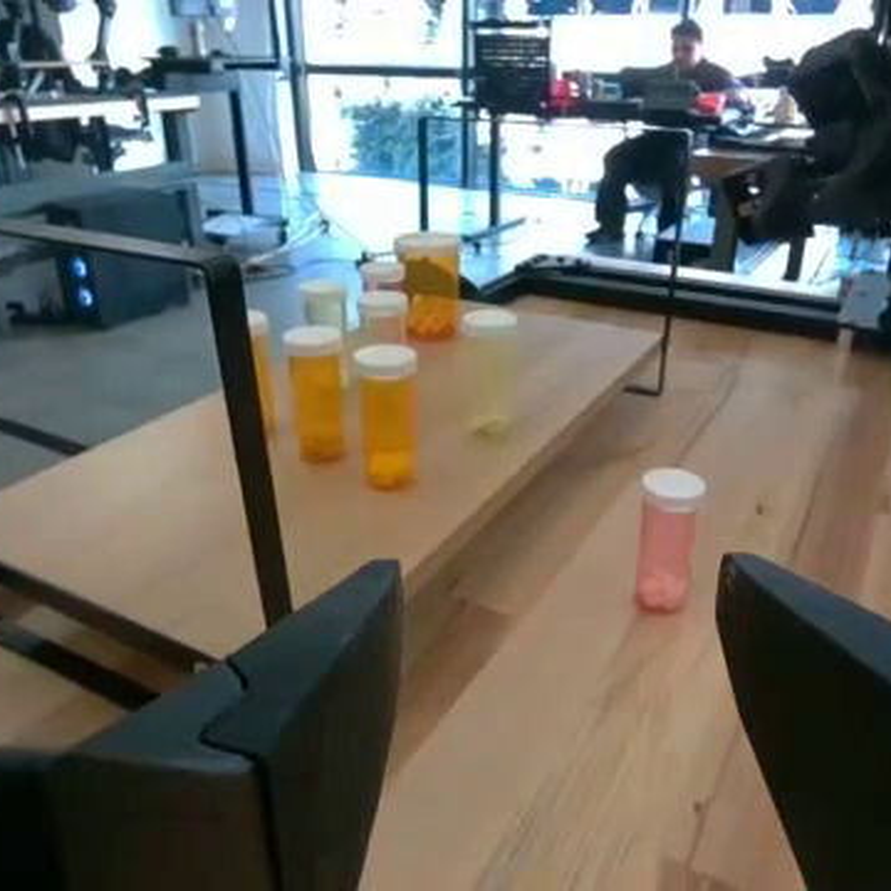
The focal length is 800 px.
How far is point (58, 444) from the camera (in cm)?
237.4
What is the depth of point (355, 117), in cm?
397.9
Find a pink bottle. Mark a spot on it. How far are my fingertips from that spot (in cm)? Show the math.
Where the fingertips would meet: at (559, 593), depth ≈ 11.0 cm
Pink bottle: at (669, 538), depth ≈ 34.0 cm
Forward = object depth − fingertip depth = 34.0 − 11.0 = 23.0 cm
Right of the fingertips ≈ 6.8 cm
Down from the fingertips ≈ 1.7 cm
Straight-line distance = √(forward² + right² + down²) = √(23.0² + 6.8² + 1.7²) = 24.0 cm
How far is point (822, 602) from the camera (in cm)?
8.7
